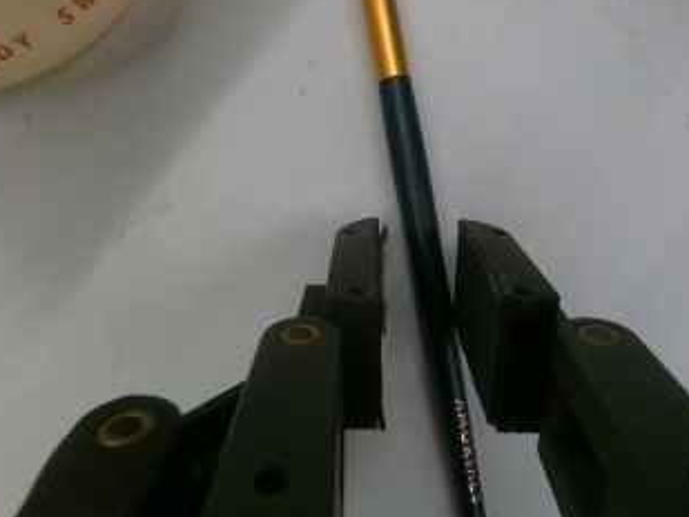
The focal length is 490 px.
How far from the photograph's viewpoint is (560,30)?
11.3 cm

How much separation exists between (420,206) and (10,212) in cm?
9.1

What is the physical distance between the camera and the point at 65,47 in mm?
97

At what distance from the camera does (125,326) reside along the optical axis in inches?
4.33

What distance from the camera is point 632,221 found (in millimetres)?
112

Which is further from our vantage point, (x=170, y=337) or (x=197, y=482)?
(x=170, y=337)

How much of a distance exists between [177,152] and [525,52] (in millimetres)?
85

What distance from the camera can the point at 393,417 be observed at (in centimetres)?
11.0

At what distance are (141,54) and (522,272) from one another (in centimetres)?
9.5

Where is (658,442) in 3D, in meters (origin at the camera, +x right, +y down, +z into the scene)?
(0.034, 0.020, 0.050)

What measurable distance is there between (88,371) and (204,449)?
0.191 feet

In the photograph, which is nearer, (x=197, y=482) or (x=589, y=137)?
(x=197, y=482)

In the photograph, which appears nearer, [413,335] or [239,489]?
[239,489]

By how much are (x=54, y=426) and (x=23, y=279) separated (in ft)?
0.109

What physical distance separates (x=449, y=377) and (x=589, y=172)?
2.33 inches

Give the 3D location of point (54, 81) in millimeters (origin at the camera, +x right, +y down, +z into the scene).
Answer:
(-65, -40, 111)

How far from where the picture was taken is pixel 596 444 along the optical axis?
55 mm

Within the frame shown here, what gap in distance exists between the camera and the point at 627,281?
0.369 feet

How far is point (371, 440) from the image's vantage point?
11.0cm

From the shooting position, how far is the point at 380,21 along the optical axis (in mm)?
108

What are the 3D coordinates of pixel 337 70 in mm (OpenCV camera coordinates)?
(-1, -44, 112)
